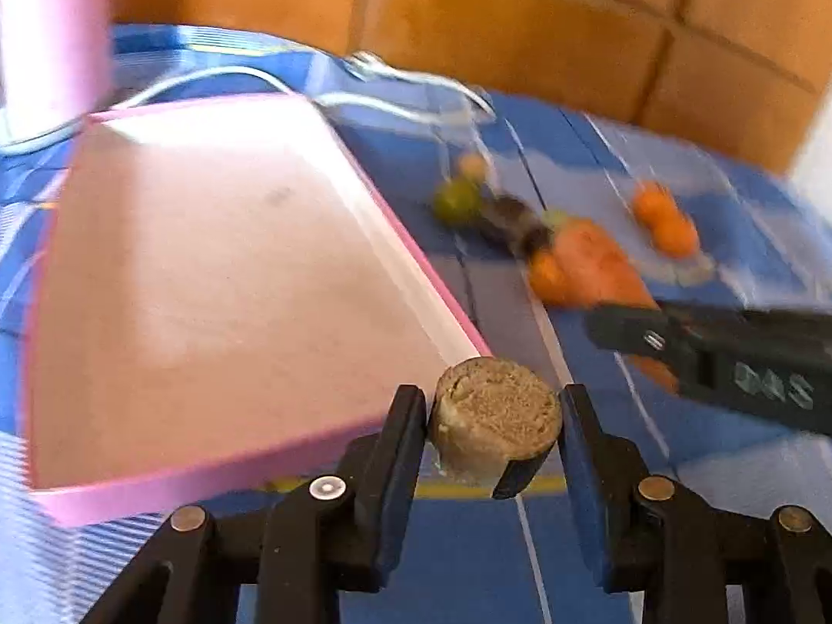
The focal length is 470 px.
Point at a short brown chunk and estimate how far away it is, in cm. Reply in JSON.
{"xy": [497, 418], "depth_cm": 10.9}
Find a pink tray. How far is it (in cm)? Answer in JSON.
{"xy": [201, 275], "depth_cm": 21.7}
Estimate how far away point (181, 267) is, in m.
0.215
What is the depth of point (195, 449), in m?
0.148
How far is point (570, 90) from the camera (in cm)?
58.4
